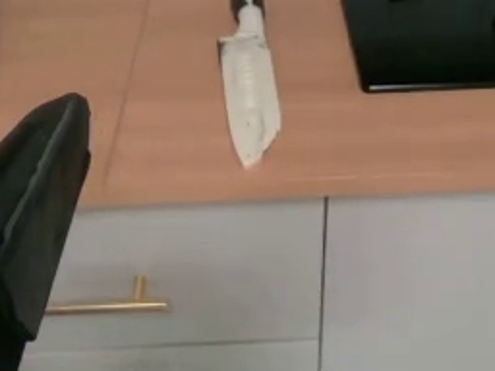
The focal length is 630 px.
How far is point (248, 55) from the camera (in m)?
0.52
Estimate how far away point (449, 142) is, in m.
0.46
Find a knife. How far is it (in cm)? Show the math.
Location: (254, 113)
Opposite edges: (220, 71), (272, 64)
Span in pixels = √((272 − 220)² + (71 − 64)²) = 52 px
Real span ≈ 4.2 cm
Distance = focal length × real span ÷ span in pixels = 630 × 4.2 ÷ 52 = 50.9 cm
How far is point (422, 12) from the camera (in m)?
0.59
